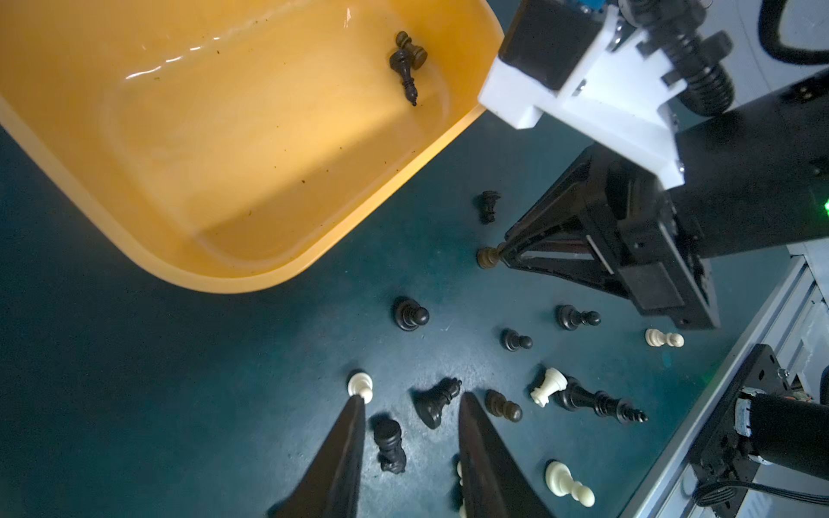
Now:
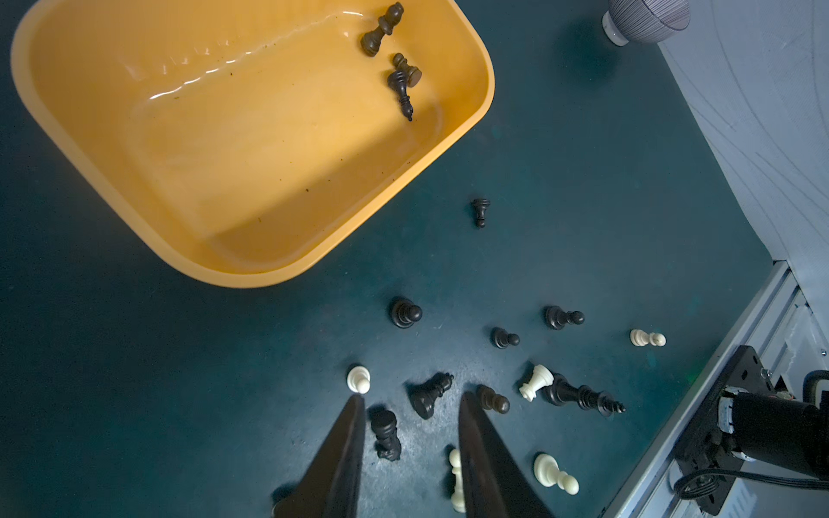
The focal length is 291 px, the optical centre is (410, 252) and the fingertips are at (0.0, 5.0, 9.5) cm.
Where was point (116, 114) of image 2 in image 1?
[87, 95]
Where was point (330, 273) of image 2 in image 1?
[329, 272]
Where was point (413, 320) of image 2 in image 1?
[419, 324]
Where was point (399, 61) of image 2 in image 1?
[403, 40]
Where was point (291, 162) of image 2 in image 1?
[286, 150]
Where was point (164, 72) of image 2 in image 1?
[143, 47]
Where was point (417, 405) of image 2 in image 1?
[423, 413]
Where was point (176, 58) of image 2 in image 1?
[156, 33]
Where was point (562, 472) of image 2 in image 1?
[577, 482]
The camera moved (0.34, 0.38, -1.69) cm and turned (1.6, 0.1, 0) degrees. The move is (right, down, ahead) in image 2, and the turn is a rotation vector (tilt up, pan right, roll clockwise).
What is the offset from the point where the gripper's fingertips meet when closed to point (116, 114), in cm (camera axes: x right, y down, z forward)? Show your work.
In image 1: (87, 95)
Lens distortion: small
Corrected for the turn = (87, 95) rotated by (-1.6, -0.1, 0) degrees = (91, 105)
Disparity in x = 91 − 116 = -25 px
Pixels from centre = 91 − 410 = -319 px
Depth = (focal length × move right − pixels from centre × move ahead) ÷ disparity = (291 × 0.34 − (-319) × (-1.69)) ÷ (-25) = (98.94 − 539.11) ÷ (-25) = -440.17 ÷ (-25) = 17.6 cm
Right of the camera ≈ -17.9 cm
Down from the camera ≈ -7.9 cm
From the fingertips = (right, down, depth) − fingertips = (-17.9, -7.9, 17.6) − (0.0, 5.0, 9.5) = (-17.9, -12.9, 8.1) cm
Between the fingers? no
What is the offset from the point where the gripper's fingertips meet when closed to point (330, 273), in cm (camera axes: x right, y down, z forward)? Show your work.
In image 1: (329, 272)
Lens distortion: small
Corrected for the turn = (329, 272) rotated by (-1.6, -0.1, 0) degrees = (328, 280)
Disparity in y = 280 − 273 = 7 px, too small to triangulate
Depth ≈ 21.1 cm
Right of the camera = (x − centre x) × depth ÷ focal length = (330 − 410) × 21.1 ÷ 291 = -5.8 cm
Down from the camera = (y − centre y) × depth ÷ focal length = (273 − 252) × 21.1 ÷ 291 = 1.5 cm
From the fingertips = (right, down, depth) − fingertips = (-5.8, 1.5, 21.1) − (0.0, 5.0, 9.5) = (-5.8, -3.5, 11.6) cm
Between the fingers? no
